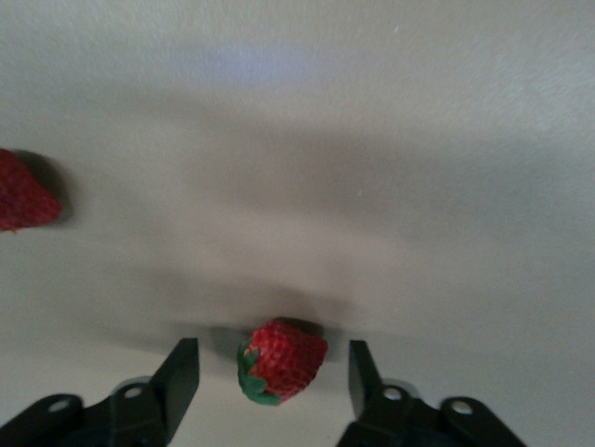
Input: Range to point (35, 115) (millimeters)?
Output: Maybe 131 millimeters.
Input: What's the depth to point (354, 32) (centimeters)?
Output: The camera is 11.8 centimeters from point (354, 32).
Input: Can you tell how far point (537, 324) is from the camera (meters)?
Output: It's roughly 0.156 meters from the lens.
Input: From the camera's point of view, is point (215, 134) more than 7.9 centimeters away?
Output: Yes.
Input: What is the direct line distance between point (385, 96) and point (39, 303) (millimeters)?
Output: It comes to 171 millimeters.
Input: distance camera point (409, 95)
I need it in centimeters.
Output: Roughly 12.4 centimeters from the viewpoint.
